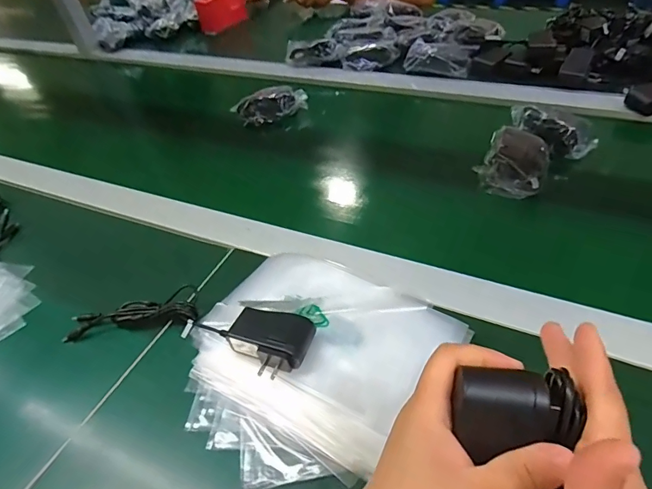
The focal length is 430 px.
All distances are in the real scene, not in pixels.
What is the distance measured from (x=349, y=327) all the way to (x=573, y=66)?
0.618 metres

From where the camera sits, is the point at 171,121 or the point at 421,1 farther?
the point at 171,121

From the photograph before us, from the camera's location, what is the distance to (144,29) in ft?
3.697

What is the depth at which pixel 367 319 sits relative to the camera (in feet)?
1.392

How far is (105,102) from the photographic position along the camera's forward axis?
125.7cm

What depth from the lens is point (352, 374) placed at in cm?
38.3

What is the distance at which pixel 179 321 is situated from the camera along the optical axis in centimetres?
45.8

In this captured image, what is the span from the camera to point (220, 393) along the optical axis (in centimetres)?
40.9

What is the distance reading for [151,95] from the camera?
1274 mm

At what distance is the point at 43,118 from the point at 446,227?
3.673 ft

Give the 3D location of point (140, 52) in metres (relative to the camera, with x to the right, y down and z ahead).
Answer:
(-0.482, -0.502, 1.152)

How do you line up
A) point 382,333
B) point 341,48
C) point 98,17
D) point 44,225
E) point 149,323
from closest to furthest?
point 382,333, point 149,323, point 44,225, point 341,48, point 98,17

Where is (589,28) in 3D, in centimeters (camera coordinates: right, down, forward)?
(47.4, -38.7, 75.9)

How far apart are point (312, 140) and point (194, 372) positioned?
70.7 centimetres

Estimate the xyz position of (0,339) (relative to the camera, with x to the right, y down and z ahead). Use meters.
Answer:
(-0.357, 0.105, 0.489)

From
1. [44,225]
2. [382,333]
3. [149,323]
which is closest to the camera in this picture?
[382,333]

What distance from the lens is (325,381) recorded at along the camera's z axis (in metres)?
0.380

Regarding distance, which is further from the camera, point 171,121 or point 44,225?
point 171,121

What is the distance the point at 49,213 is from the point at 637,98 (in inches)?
34.60

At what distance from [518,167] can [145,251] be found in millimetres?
623

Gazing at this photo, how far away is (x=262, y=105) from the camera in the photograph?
2.599 feet

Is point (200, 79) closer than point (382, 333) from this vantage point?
No

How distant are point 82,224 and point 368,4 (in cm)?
82.1
